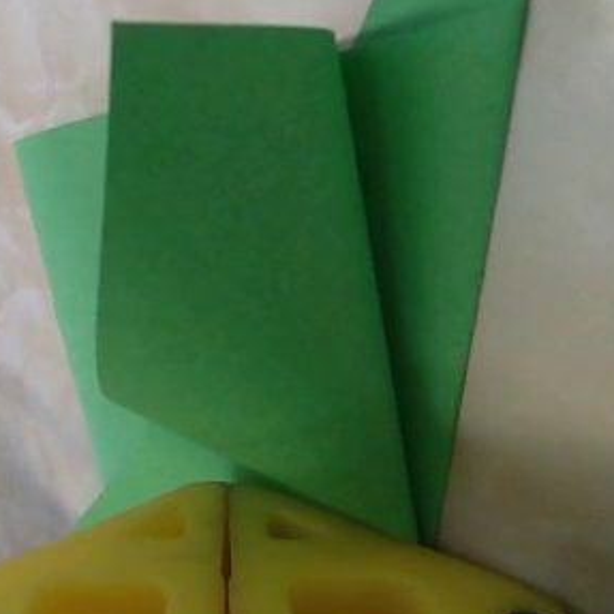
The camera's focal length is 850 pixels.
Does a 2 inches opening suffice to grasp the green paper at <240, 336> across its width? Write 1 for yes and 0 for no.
1

